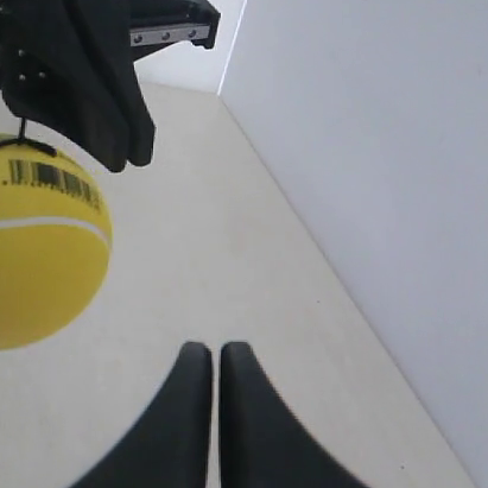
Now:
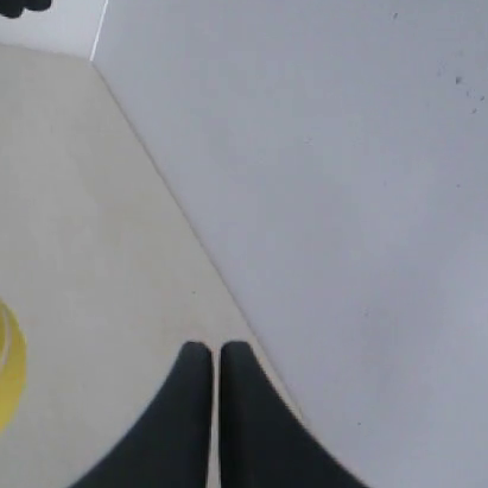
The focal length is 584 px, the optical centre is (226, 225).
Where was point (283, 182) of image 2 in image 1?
[413, 181]
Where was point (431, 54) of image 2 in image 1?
out of view
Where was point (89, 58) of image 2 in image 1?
[217, 92]
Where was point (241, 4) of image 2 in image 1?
[368, 12]
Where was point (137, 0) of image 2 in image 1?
[263, 31]
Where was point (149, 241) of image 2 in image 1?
[270, 251]
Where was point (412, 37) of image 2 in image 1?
out of view
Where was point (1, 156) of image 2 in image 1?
[134, 171]
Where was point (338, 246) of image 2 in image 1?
[478, 241]
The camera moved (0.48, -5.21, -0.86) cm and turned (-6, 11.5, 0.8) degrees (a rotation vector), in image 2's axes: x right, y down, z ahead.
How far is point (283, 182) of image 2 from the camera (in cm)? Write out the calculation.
Same point in image 1: (413, 181)
Lens distortion: small
Without the rotation = (413, 181) rotated by (6, -11.5, -0.8) degrees = (291, 120)
Disparity in y = 120 - 182 = -62 px
Pixels from centre = 120 - 225 = -105 px
Depth = (focal length · move down - pixels from centre · move ahead) / disparity = (584 · (-5.21) - (-105) · (-0.86)) / (-62) = (-3042.64 - 90.3) / (-62) = -3132.94 / (-62) = 50.5 cm
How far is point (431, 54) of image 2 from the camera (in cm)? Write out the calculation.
Same point in image 1: out of view, so can't triangulate
Depth ≈ 38.3 cm
